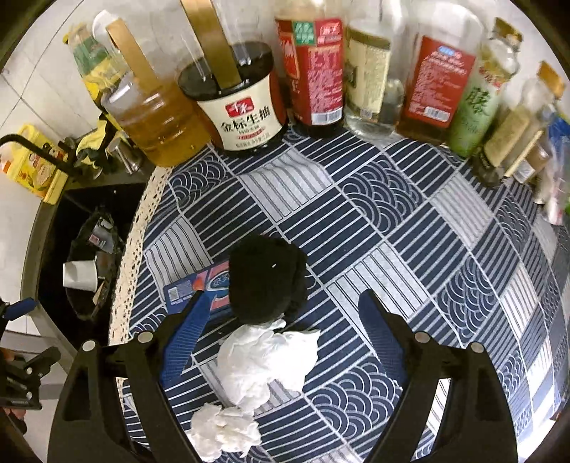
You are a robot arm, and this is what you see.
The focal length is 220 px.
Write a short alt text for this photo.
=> A gripper reaches over a blue-and-white patterned tablecloth with crumpled white pieces, a dark rounded object and a row of bottles near a sink.
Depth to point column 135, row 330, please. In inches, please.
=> about 7.8 inches
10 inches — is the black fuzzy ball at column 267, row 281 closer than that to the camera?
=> yes
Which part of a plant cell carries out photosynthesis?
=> The chloroplast
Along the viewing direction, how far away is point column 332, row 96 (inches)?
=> about 7.1 inches
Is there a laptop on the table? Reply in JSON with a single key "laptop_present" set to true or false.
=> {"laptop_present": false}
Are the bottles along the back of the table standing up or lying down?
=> The bottles along the back are standing upright.
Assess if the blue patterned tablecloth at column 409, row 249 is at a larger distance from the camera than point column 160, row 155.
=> no
